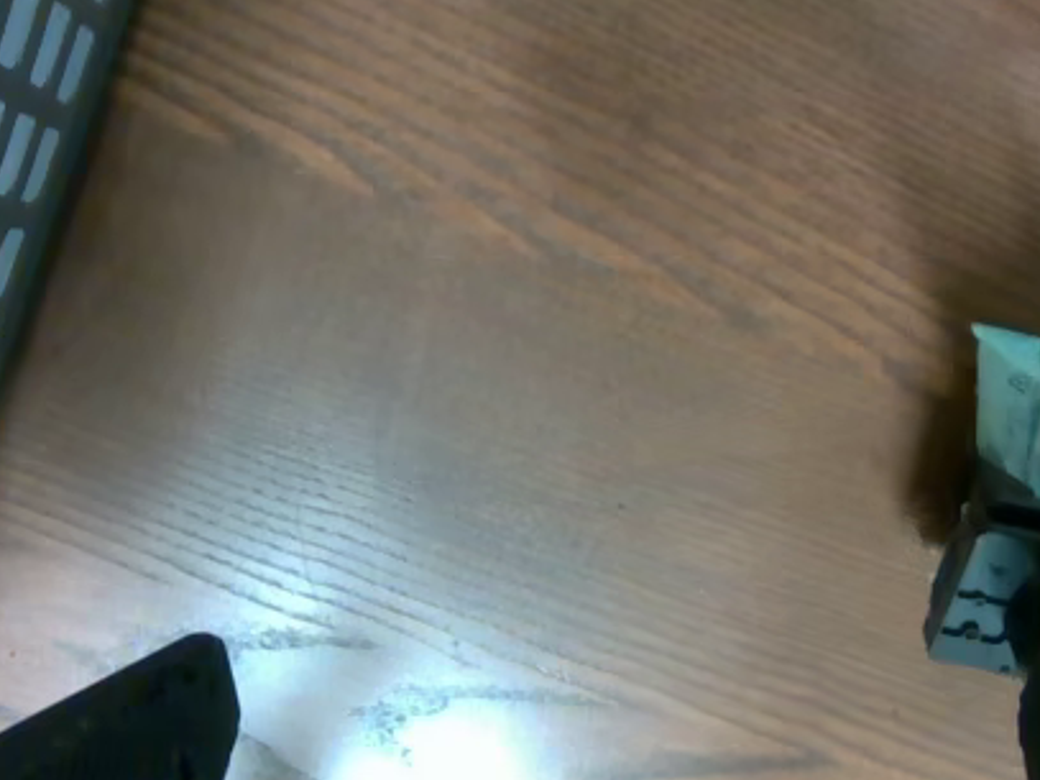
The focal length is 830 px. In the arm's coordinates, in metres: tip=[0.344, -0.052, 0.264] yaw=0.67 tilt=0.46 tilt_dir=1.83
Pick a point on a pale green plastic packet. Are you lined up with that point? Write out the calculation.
Pale green plastic packet: at (1031, 372)
Where the gripper would land: (496, 442)
Error right in the image ~ 0.233 m
Error up in the image ~ 0.033 m
Image right, in the arm's axes = (cos(yaw), sin(yaw)) = (cos(0.67), sin(0.67)) = (0.784, 0.621)
Image up, in the arm's axes = (-sin(yaw), cos(yaw)) = (-0.621, 0.784)
Move = error right * image right + error up * image up = 0.233 * (0.784, 0.621) + 0.033 * (-0.621, 0.784) = (0.162, 0.171) m
New position = tip + move = (0.344, -0.052) + (0.162, 0.171) = (0.506, 0.119) m
Distance to move = sqrt(0.162**2 + 0.171**2) = 0.236 m
Lined up (within 0.02 m)? 0.236 >= 0.02, so no
